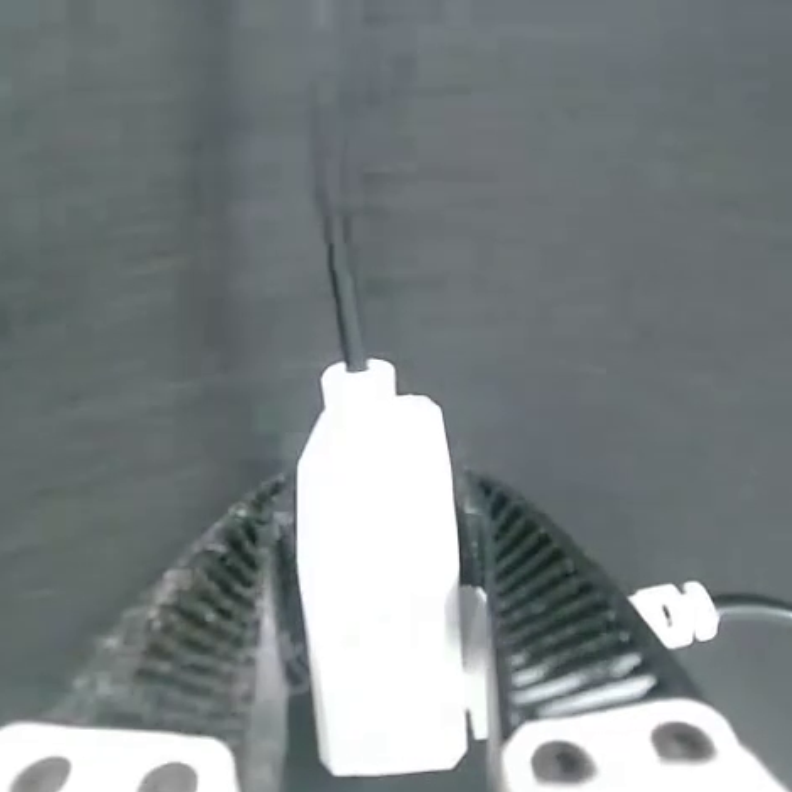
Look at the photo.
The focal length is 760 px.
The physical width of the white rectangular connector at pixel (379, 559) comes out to 24 mm.
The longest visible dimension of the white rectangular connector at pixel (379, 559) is 66 mm.
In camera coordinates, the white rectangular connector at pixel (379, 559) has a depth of 113 mm.
